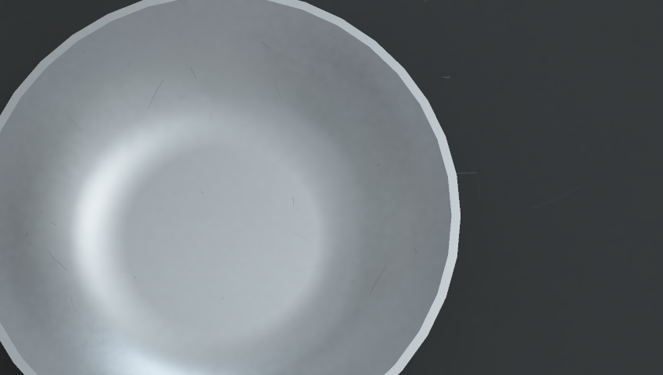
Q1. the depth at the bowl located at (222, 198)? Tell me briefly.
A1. The bowl located at (222, 198) appears at a camera distance of 51.0 cm.

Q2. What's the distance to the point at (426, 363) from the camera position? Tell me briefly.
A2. The point at (426, 363) appears at a camera distance of 49.5 cm.

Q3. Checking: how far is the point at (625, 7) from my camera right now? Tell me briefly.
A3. The point at (625, 7) appears at a camera distance of 53.7 cm.

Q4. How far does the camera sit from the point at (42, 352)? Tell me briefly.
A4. The distance between the lens and the point at (42, 352) is 47.1 cm.

